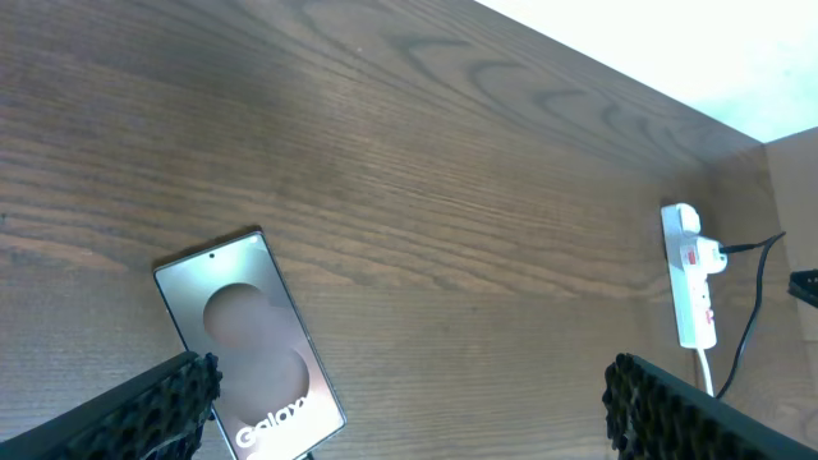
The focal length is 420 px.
The left-right offset of the phone at (249, 339) with respect to the end effector is 115 mm left.
The approach depth from the fingertips to the phone at (249, 339) is about 158 mm.
